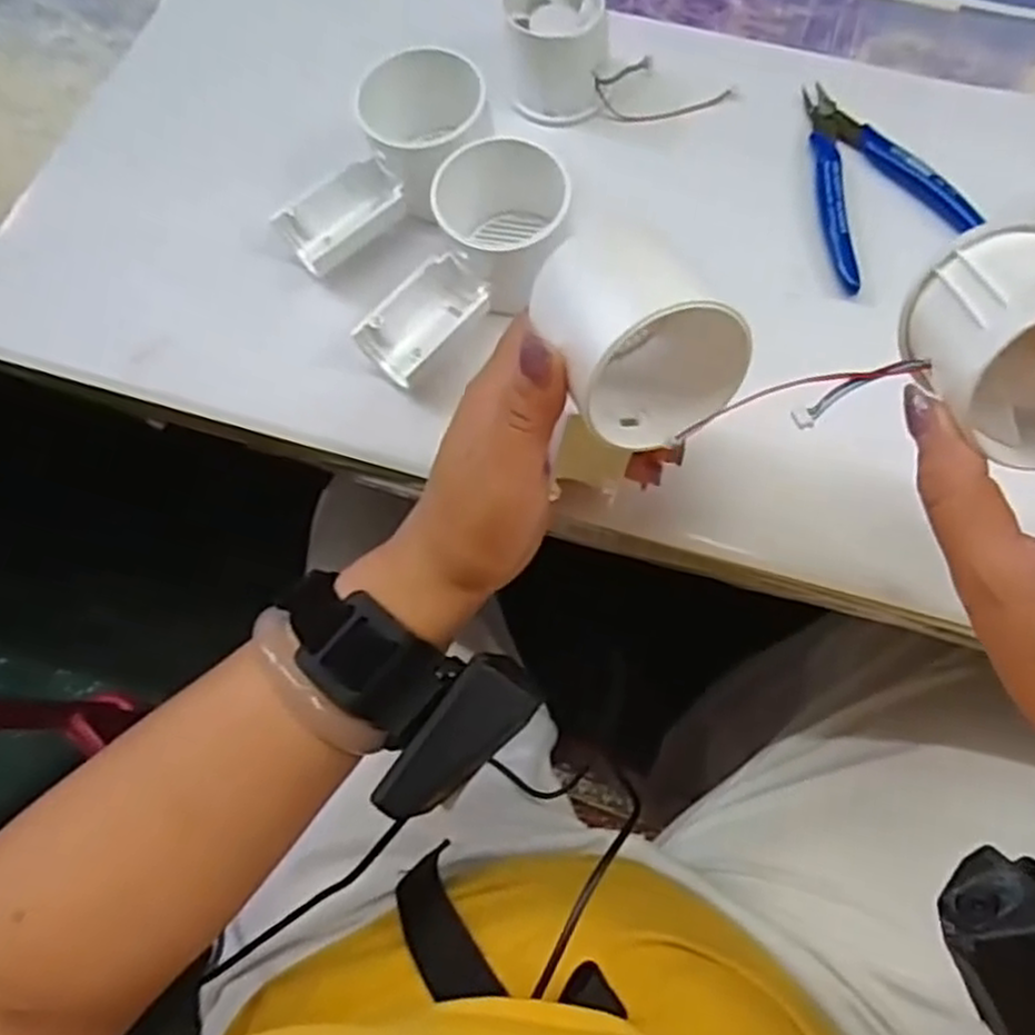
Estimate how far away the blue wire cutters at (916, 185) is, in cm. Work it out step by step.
Endpoints: (803, 89), (983, 222)
Actual size ≈ 11.2 cm
Size in pixels = sqrt((983 - 803)^2 + (222 - 89)^2) = 224 px
Focal length ≈ 810 px
Depth = focal length * actual size / size in pixels = 810 * 11.2 / 224 = 40.5 cm
